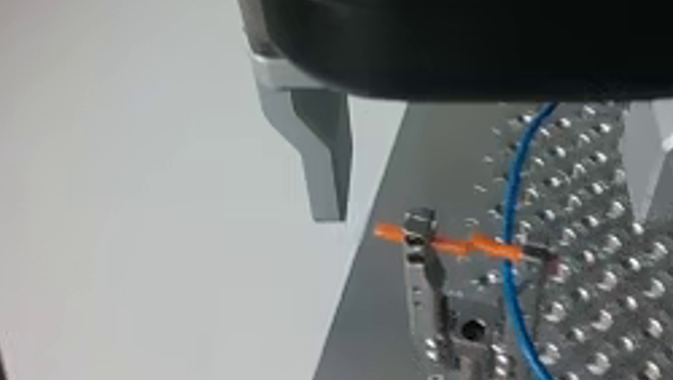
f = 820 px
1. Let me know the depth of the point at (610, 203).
About 37.2 cm.
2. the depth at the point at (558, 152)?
Somewhere near 39.7 cm.
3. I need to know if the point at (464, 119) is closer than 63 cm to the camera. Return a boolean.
true
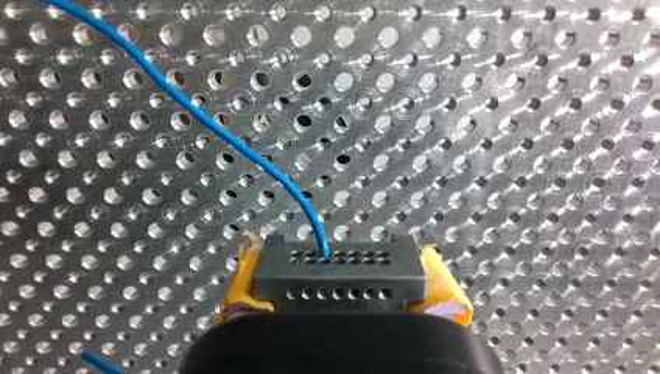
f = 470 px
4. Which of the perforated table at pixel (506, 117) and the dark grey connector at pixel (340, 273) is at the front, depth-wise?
Pretty sure it's the dark grey connector.
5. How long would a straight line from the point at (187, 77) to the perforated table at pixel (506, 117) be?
About 15.5 cm.
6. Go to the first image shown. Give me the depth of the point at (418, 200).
38.9 cm or so.
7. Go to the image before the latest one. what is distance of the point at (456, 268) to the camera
Close to 36.2 cm.
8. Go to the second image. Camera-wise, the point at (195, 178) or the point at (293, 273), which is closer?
The point at (293, 273) is nearer the lens.
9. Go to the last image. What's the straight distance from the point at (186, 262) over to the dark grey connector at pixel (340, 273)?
They're about 16.7 cm apart.
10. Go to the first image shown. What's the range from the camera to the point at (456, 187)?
39.1 cm from the camera.
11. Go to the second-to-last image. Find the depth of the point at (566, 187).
Around 38.1 cm.
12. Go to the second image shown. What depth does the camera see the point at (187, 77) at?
The point at (187, 77) sits about 22.3 cm away.
